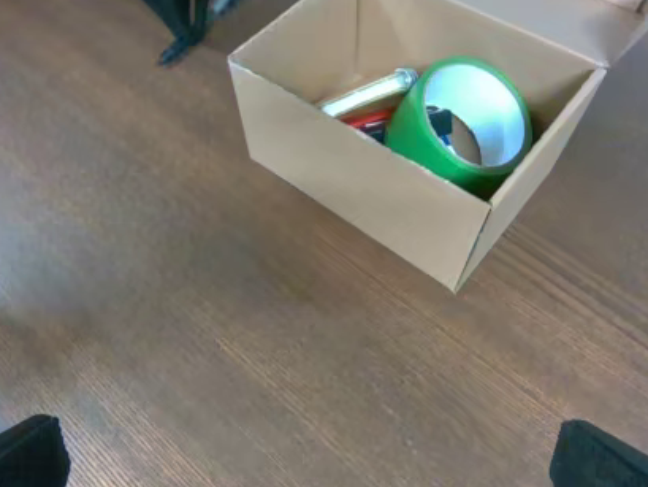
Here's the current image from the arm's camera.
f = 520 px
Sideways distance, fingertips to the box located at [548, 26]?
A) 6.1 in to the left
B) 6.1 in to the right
B)
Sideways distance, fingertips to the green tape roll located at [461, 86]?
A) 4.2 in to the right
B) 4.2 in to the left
A)
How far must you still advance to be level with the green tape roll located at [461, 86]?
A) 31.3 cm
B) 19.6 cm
A)
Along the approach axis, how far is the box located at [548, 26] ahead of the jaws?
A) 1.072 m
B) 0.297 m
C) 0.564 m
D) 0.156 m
B)
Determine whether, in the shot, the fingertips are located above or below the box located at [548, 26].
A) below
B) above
A)
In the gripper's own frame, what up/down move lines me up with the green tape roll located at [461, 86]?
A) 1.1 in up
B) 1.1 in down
A)
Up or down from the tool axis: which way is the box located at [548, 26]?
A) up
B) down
A)
